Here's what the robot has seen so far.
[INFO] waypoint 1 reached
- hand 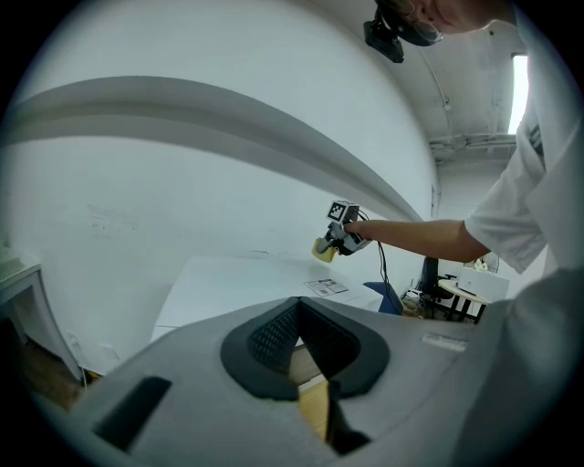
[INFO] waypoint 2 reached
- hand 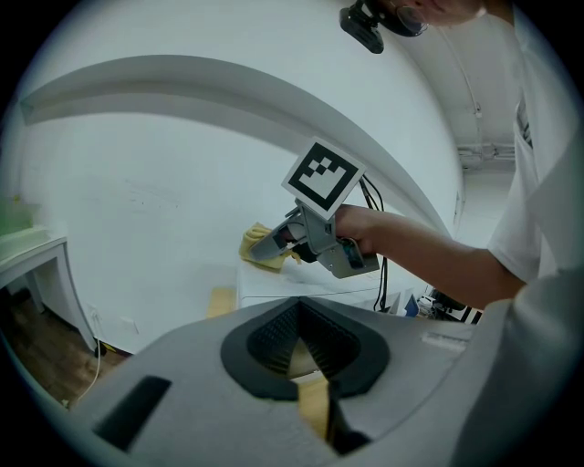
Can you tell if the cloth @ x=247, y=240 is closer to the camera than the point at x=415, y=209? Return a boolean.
true
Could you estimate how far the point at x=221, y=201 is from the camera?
18.0 inches
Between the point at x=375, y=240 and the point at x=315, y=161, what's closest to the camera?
the point at x=315, y=161
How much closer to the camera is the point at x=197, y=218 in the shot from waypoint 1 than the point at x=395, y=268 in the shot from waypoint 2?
24.6 inches
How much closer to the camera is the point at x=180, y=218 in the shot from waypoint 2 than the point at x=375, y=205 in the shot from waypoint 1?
21.9 inches
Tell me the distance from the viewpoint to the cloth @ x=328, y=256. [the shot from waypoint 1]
18.4 inches
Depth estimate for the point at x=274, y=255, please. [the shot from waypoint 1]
23.6 inches
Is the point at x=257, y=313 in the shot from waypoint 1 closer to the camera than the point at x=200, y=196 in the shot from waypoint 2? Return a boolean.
true
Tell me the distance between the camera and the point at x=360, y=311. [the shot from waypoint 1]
3.1 inches
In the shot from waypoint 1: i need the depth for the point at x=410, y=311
60.9 inches
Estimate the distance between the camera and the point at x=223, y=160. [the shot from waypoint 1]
17.6 inches
